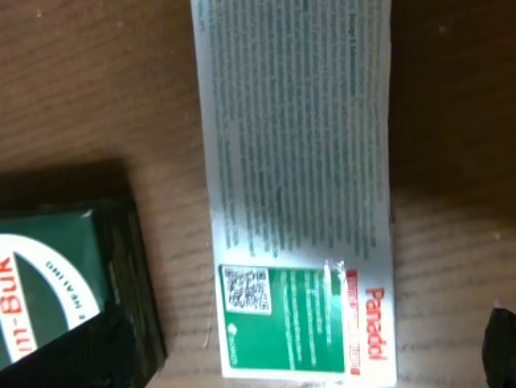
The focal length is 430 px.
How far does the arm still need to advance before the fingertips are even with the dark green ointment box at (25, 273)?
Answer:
~3.1 cm
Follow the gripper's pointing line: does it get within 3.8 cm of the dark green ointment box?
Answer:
no
